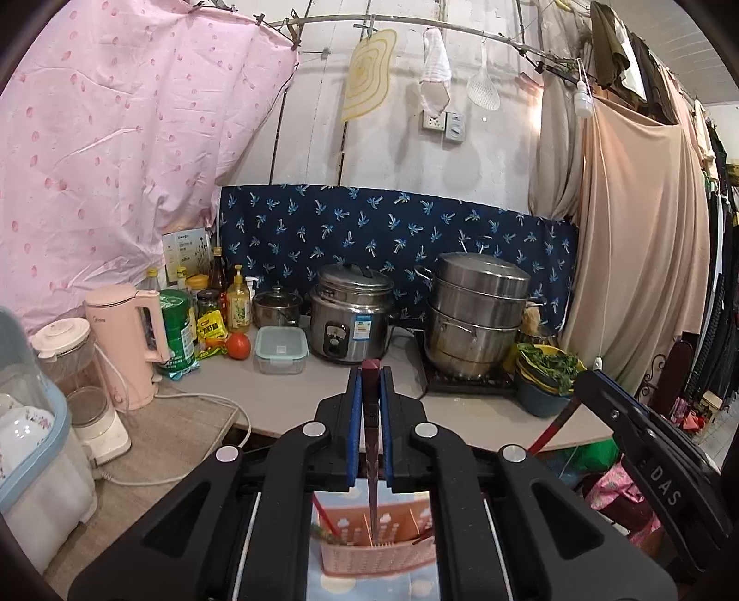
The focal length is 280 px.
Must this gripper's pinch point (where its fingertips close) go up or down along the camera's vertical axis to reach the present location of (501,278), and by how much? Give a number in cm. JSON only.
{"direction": "up", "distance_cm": 8.7}

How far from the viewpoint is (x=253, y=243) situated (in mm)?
1056

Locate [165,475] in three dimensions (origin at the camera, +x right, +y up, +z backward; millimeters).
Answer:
(-346, -297, -315)

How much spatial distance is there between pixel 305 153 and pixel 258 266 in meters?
0.501

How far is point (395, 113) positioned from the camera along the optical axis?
0.972 m

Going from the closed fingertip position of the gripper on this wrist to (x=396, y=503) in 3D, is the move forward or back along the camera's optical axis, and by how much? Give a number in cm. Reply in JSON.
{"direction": "forward", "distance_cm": 17.3}

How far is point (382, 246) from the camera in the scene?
101.7 cm

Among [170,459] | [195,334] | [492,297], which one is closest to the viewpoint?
[170,459]

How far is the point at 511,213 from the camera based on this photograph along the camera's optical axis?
0.960m

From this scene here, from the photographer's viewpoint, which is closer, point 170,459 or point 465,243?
point 170,459

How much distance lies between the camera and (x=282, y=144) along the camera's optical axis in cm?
101.3

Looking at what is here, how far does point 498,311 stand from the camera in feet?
2.195

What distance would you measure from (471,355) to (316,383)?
42.2cm

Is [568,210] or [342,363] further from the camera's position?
[568,210]

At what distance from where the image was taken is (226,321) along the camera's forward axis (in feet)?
2.930

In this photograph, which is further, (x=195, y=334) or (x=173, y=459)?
(x=195, y=334)

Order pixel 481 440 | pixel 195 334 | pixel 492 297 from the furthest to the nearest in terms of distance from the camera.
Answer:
pixel 195 334 > pixel 492 297 > pixel 481 440

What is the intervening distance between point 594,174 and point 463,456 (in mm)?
1217

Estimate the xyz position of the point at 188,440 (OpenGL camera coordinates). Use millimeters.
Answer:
(-348, -269, -411)

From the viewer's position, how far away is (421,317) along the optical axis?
1161mm

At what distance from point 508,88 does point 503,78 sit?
59 mm

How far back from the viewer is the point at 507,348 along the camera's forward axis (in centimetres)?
74.7

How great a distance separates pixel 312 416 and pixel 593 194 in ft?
3.976

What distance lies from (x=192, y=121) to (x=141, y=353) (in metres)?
0.703

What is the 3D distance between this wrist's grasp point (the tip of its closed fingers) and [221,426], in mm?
508

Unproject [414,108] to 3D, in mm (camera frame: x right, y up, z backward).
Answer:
(182, 779, -962)

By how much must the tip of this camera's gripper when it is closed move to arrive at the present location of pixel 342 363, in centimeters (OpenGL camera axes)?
(-8.5, -15.8, -71.5)
